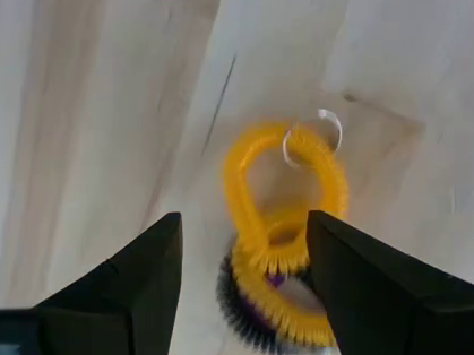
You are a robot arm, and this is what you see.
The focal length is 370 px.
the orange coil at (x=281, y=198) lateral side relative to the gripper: right
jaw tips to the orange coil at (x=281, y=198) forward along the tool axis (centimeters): 4.1
